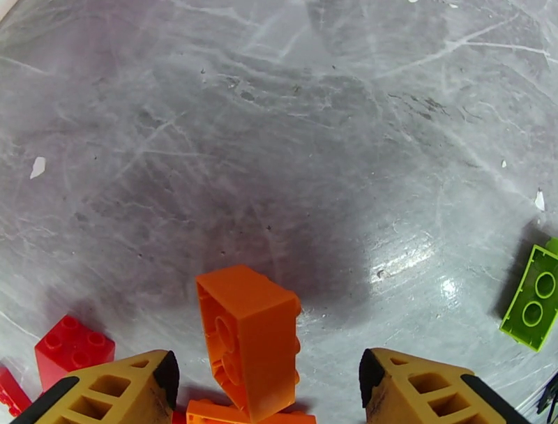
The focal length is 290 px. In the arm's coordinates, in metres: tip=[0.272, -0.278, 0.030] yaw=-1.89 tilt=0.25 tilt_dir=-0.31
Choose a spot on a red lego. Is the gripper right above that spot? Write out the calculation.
Red lego: at (70, 348)
Where the gripper would land: (278, 364)
Offset right in the picture: about -0.091 m
Offset up in the picture: about -0.010 m (as if seen from straight overhead; perspective puts the point's pixel above the landing spot)
Picture right, in the arm's axes = (cos(yaw), sin(yaw)) = (cos(-1.89), sin(-1.89)) = (-0.314, -0.949)
Picture up, in the arm's axes = (-sin(yaw), cos(yaw)) = (0.949, -0.314)
Move = offset right * picture right + offset up * picture up = -0.091 * (-0.314, -0.949) + (-0.010) * (0.949, -0.314) = (0.019, 0.089) m
Target = tip + move = (0.272, -0.278) + (0.019, 0.089) = (0.291, -0.189) m
Length of the move = sqrt(0.019^2 + 0.089^2) = 0.091 m
Lined up (within 0.02 m)? 0.091 >= 0.02, so no
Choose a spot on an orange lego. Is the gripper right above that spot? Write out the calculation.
Orange lego: at (248, 312)
Where the gripper would land: (278, 364)
Offset right in the picture: about -0.008 m
Offset up in the picture: about 0.027 m
Picture right, in the arm's axes = (cos(yaw), sin(yaw)) = (cos(-1.89), sin(-1.89)) = (-0.314, -0.949)
Picture up, in the arm's axes = (-sin(yaw), cos(yaw)) = (0.949, -0.314)
Move = offset right * picture right + offset up * picture up = -0.008 * (-0.314, -0.949) + 0.027 * (0.949, -0.314) = (0.028, -0.001) m
Target = tip + move = (0.272, -0.278) + (0.028, -0.001) = (0.300, -0.279) m
Length of the move = sqrt(0.028^2 + (-0.001)^2) = 0.028 m
Lined up (within 0.02 m)? 0.028 >= 0.02, so no
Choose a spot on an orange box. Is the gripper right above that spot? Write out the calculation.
Orange box: at (202, 411)
Where the gripper would land: (278, 364)
Offset right in the picture: about -0.034 m
Offset up in the picture: about -0.046 m
Picture right, in the arm's axes = (cos(yaw), sin(yaw)) = (cos(-1.89), sin(-1.89)) = (-0.314, -0.949)
Picture up, in the arm's axes = (-sin(yaw), cos(yaw)) = (0.949, -0.314)
Move = offset right * picture right + offset up * picture up = -0.034 * (-0.314, -0.949) + (-0.046) * (0.949, -0.314) = (-0.033, 0.047) m
Target = tip + move = (0.272, -0.278) + (-0.033, 0.047) = (0.239, -0.231) m
Length of the move = sqrt((-0.033)^2 + 0.047^2) = 0.057 m
Lined up (within 0.02 m)? 0.057 >= 0.02, so no
